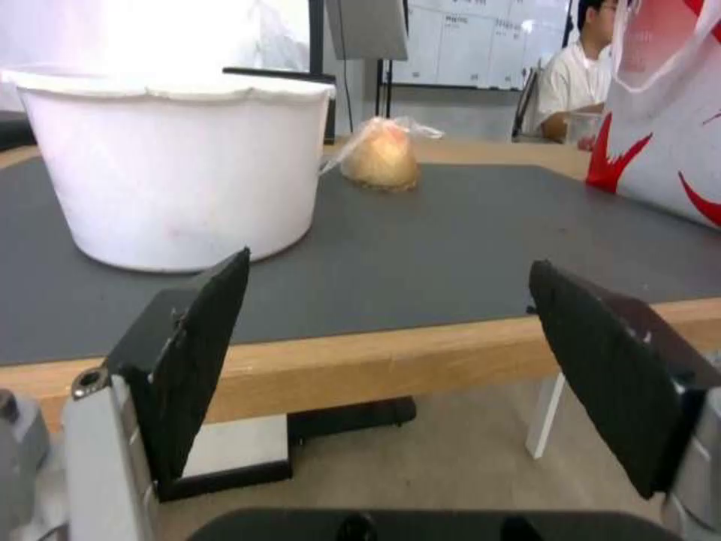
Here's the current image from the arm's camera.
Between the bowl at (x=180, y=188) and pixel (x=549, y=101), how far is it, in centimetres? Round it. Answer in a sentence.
The vector from pixel (x=549, y=101) to the bowl at (x=180, y=188) has a length of 221 cm.

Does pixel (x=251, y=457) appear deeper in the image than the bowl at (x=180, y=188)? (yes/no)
yes

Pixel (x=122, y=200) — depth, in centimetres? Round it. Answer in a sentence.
The range from the camera to pixel (x=122, y=200) is 24 cm.

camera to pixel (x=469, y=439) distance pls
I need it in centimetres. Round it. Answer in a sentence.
Pixel (x=469, y=439) sits 127 cm from the camera.

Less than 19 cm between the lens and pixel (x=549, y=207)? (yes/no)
no

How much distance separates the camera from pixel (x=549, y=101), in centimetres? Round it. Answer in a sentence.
Pixel (x=549, y=101) is at a depth of 200 cm.

